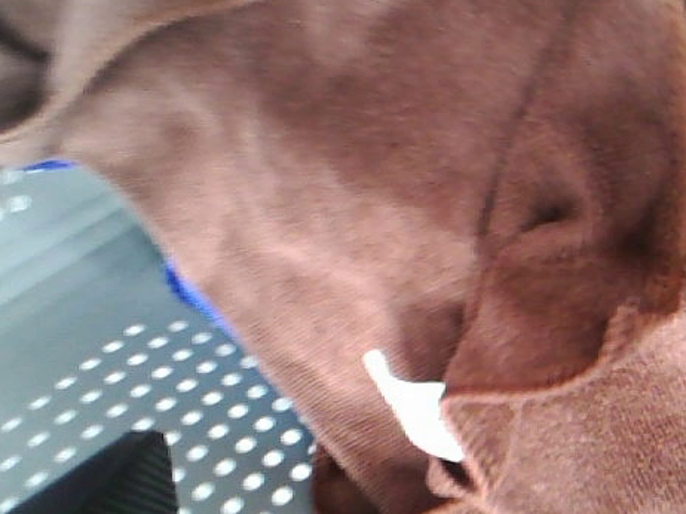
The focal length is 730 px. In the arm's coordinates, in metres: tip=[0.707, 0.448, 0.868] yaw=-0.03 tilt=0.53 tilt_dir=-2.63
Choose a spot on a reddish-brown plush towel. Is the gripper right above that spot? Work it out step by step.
Reddish-brown plush towel: pixel (465, 226)
Going straight down, the gripper lands at: (503, 384)
Error right in the picture ~ -0.024 m
Error up in the picture ~ 0.010 m
Picture right, in the arm's axes = (cos(yaw), sin(yaw)) = (cos(-0.03), sin(-0.03)) = (1.000, -0.030)
Picture up, in the arm's axes = (-sin(yaw), cos(yaw)) = (0.030, 1.000)
Move = error right * picture right + error up * picture up = -0.024 * (1.000, -0.030) + 0.010 * (0.030, 1.000) = (-0.024, 0.011) m
Goal = tip + move = (0.707, 0.448) + (-0.024, 0.011) = (0.683, 0.459) m
Distance to move = sqrt((-0.024)**2 + 0.011**2) = 0.026 m
Lined up (within 0.02 m)? 0.026 >= 0.02, so no
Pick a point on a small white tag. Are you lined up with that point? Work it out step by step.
Small white tag: pixel (413, 404)
Going straight down, the gripper lands at: (503, 384)
Error right in the picture ~ -0.023 m
Error up in the picture ~ -0.024 m
Picture right, in the arm's axes = (cos(yaw), sin(yaw)) = (cos(-0.03), sin(-0.03)) = (1.000, -0.030)
Picture up, in the arm's axes = (-sin(yaw), cos(yaw)) = (0.030, 1.000)
Move = error right * picture right + error up * picture up = -0.023 * (1.000, -0.030) + (-0.024) * (0.030, 1.000) = (-0.024, -0.023) m
Goal = tip + move = (0.707, 0.448) + (-0.024, -0.023) = (0.683, 0.425) m
Distance to move = sqrt((-0.024)**2 + (-0.023)**2) = 0.033 m
Lined up (within 0.02 m)? 0.033 >= 0.02, so no
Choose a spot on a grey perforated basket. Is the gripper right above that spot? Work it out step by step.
Grey perforated basket: pixel (238, 468)
Going straight down, the gripper lands at: (503, 384)
Error right in the picture ~ -0.087 m
Error up in the picture ~ -0.085 m
Picture right, in the arm's axes = (cos(yaw), sin(yaw)) = (cos(-0.03), sin(-0.03)) = (1.000, -0.030)
Picture up, in the arm's axes = (-sin(yaw), cos(yaw)) = (0.030, 1.000)
Move = error right * picture right + error up * picture up = -0.087 * (1.000, -0.030) + (-0.085) * (0.030, 1.000) = (-0.090, -0.082) m
Goal = tip + move = (0.707, 0.448) + (-0.090, -0.082) = (0.617, 0.366) m
Distance to move = sqrt((-0.090)**2 + (-0.082)**2) = 0.122 m
Lined up (within 0.02 m)? 0.122 >= 0.02, so no
